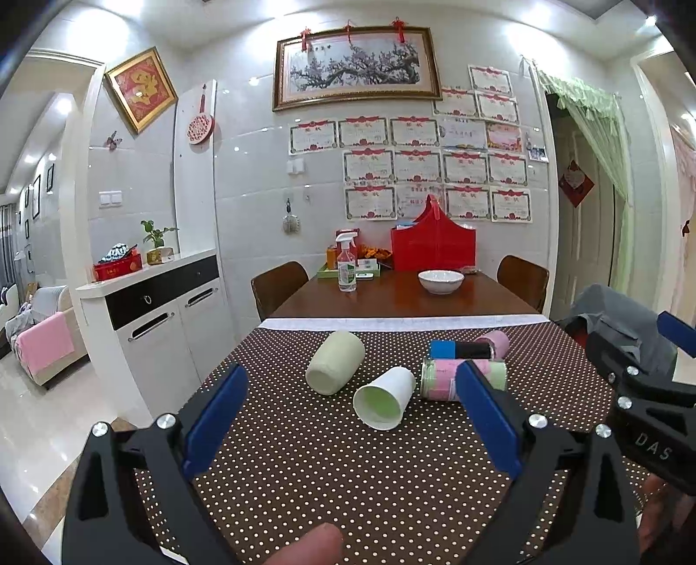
**Question:** If the camera panned left, would the white cabinet at column 156, row 313's distance from the centre of the view grow?
**Answer:** No.

**Question:** Turned a quarter turn counterclockwise, would the pink-and-green jar sit above the pale green cup at column 335, row 362 in the picture?
**Answer:** Yes.

**Question:** If the camera pans steadily, which direction, right or left, keeps the white cabinet at column 156, row 313 in view the longest?
**Answer:** Left.

**Question:** To carry something from the pink-and-green jar over to the pale green cup at column 335, row 362, which direction in the camera image does the arm travel, left or right?
**Answer:** Left.

